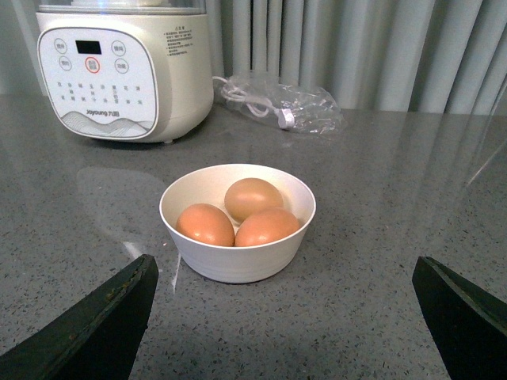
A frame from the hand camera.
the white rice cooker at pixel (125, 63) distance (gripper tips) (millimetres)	352
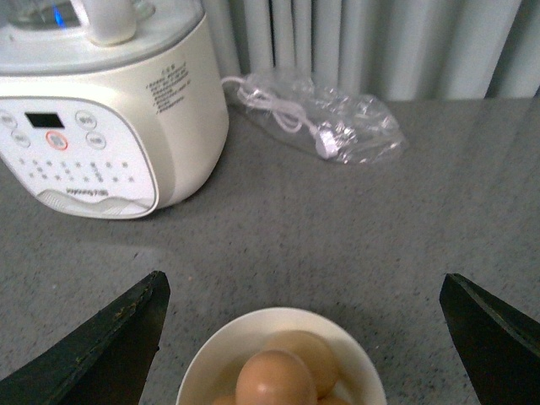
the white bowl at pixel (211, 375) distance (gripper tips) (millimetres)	150
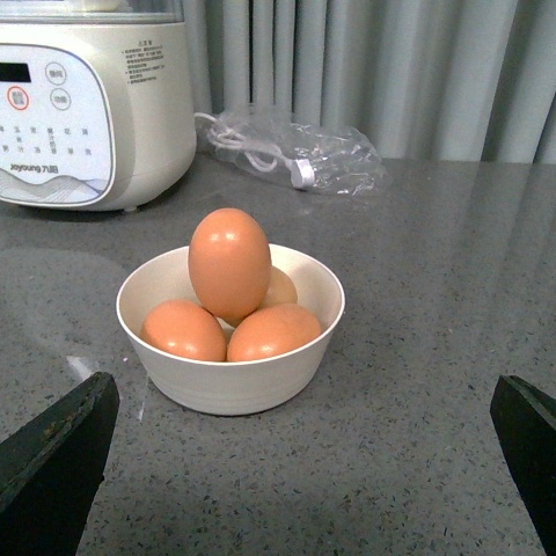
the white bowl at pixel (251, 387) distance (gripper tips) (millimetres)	112
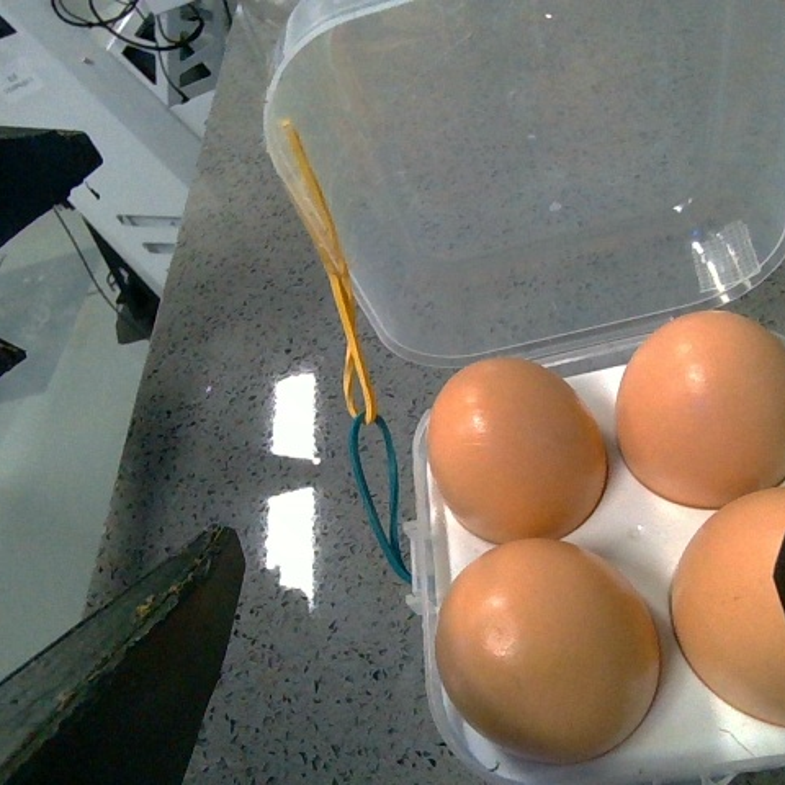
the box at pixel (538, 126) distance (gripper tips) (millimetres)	86
